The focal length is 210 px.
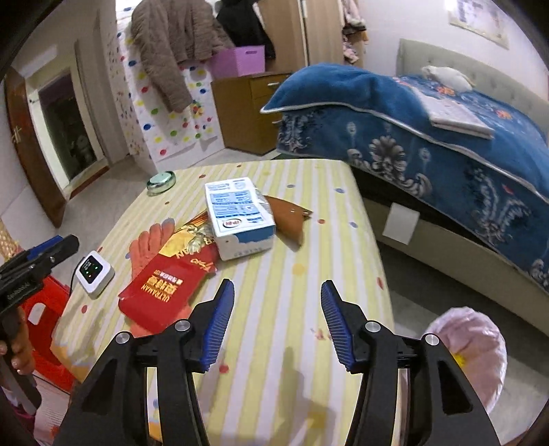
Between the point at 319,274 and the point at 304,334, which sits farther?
the point at 319,274

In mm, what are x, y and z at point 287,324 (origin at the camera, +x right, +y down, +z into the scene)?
(10, 84, 184)

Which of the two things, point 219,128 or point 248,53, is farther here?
point 219,128

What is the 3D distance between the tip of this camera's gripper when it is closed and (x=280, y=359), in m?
0.078

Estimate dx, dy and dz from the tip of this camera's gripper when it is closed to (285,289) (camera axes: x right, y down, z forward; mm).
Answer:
(8, 21, 82)

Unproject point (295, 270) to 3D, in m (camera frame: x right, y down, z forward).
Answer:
(0.020, 0.040, 0.227)

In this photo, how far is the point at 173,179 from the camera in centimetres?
40.2

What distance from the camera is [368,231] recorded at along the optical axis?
0.288 m

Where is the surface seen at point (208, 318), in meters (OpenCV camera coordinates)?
(-0.029, 0.036, 0.082)

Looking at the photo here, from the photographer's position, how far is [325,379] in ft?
0.466

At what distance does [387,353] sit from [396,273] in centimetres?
72.6

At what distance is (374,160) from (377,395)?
1.631ft

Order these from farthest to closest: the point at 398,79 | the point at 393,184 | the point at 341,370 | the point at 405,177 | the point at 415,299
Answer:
the point at 398,79, the point at 415,299, the point at 393,184, the point at 405,177, the point at 341,370

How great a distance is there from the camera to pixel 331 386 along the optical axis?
136mm

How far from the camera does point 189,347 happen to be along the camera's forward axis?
0.065 meters

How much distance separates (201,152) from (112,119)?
6.172 ft

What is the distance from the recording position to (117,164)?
212.8cm

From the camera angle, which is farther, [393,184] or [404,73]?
[404,73]

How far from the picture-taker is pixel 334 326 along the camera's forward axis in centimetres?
8.9

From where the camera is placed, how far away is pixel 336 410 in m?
0.120

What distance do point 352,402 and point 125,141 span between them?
3.294 m

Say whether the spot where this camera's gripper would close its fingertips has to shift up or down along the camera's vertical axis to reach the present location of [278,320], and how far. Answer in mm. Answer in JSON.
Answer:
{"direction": "down", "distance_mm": 45}

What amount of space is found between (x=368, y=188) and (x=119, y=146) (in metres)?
3.130

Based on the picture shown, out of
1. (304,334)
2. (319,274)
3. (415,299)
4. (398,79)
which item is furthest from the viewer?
(398,79)

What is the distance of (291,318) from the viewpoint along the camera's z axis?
0.615ft

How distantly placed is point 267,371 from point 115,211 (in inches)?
63.33

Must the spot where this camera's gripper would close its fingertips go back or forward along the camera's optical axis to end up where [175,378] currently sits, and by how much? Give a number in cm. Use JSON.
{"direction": "back", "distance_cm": 8.1}
